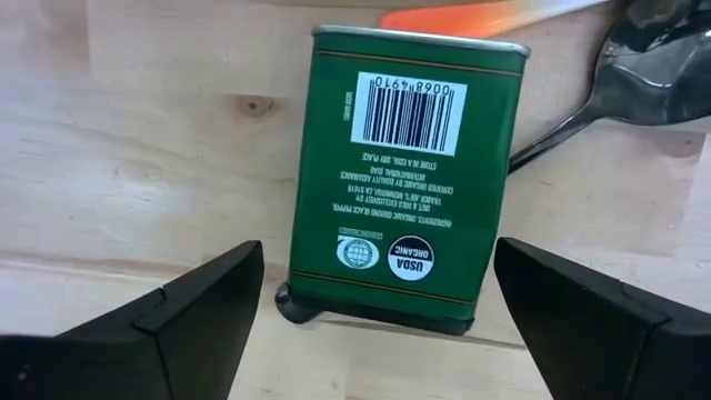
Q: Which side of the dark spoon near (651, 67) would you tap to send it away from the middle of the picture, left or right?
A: left
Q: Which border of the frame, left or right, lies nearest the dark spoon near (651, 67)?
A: right
